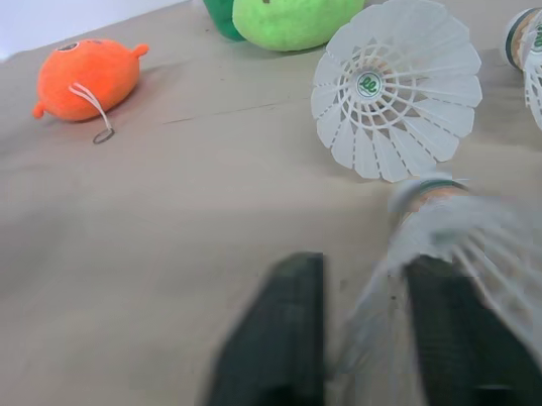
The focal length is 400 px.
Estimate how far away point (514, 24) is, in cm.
18.8
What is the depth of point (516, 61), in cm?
18.7
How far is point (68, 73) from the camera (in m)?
0.308
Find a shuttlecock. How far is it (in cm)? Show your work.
Pixel: (396, 96)
Edge pixels: (371, 6), (422, 173)
Size in pixels = √((422 - 371)² + (173 - 6)²) = 175 px
Physical size ≈ 7.1 cm
Distance = focal length × physical size / size in pixels = 400 × 7.1 / 175 = 16.2 cm
